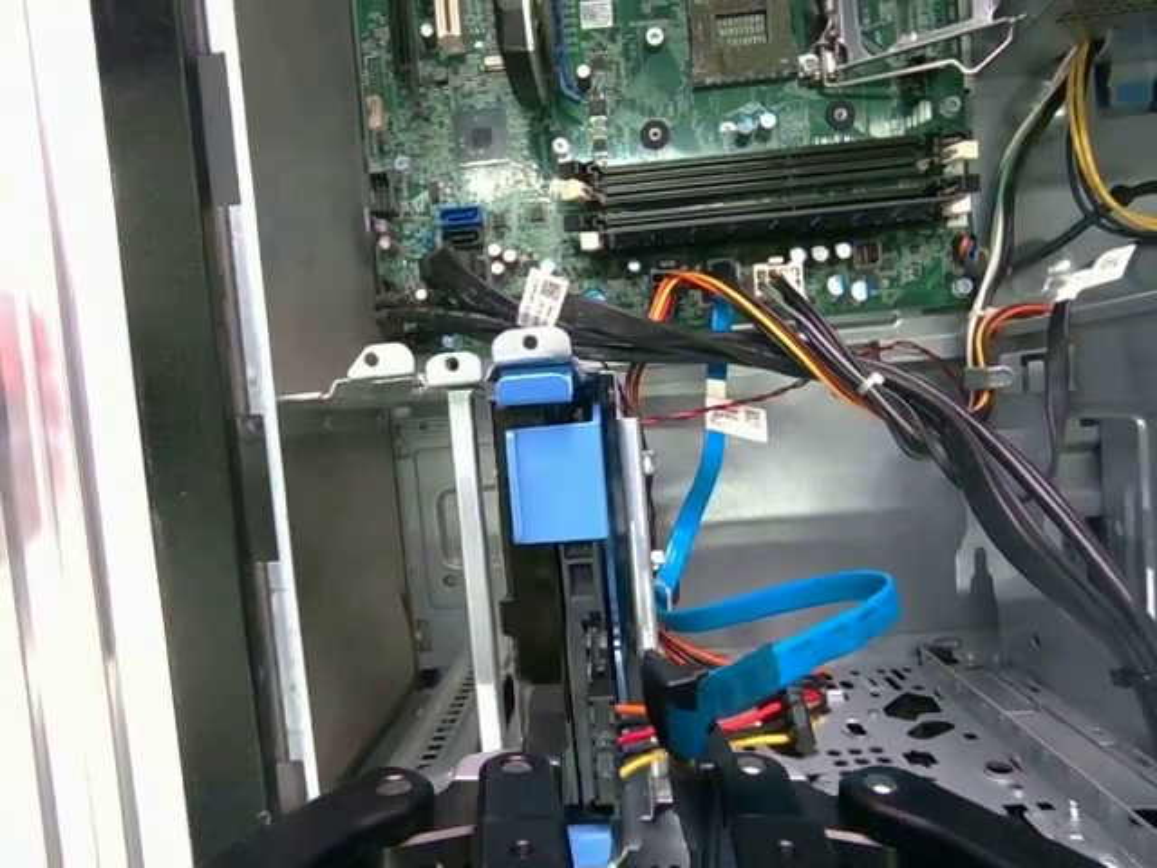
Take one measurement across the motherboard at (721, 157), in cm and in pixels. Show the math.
Physical size ≈ 24.4 cm
Opposite edges: (366, 157), (975, 157)
Size in the image = 975 − 366 = 609 px
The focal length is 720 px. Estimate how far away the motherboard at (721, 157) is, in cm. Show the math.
Depth = focal length × physical size / size in the image = 720 × 24.4 / 609 = 28.8 cm
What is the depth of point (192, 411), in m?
0.149
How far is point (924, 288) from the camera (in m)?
0.294
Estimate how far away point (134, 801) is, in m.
0.342
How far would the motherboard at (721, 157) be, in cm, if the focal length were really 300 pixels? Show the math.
Depth = focal length × physical size / size in the image = 300 × 24.4 / 609 = 12.0 cm
